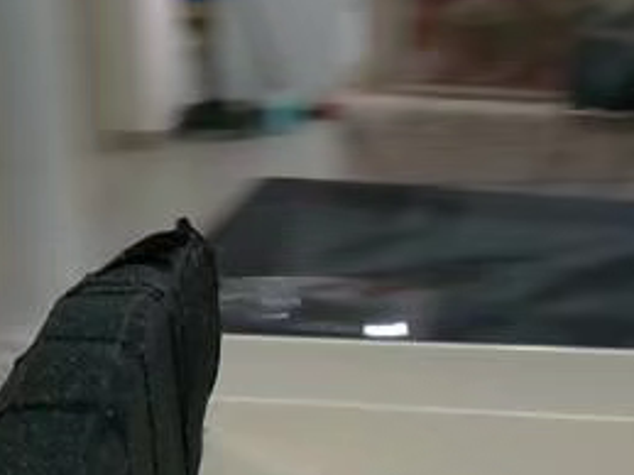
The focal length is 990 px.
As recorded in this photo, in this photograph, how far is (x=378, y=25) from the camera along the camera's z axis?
1.047 metres

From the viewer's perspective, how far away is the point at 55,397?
74 millimetres

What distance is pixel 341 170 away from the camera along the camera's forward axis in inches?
41.54

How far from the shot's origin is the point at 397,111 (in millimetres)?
1024

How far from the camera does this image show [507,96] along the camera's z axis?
1029 mm

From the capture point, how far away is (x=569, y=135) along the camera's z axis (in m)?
0.994

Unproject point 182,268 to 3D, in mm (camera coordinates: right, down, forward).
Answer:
(-12, 3, 93)

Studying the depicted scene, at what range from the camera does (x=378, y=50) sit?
1056 millimetres

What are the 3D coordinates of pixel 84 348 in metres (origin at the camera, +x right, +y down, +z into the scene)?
(-0.018, 0.008, 0.078)

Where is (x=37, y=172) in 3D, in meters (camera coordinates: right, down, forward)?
(-0.109, -0.026, 0.395)

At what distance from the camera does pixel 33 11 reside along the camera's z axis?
14.53 inches

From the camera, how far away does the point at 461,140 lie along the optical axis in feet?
3.345

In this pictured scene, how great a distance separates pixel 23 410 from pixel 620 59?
0.969m
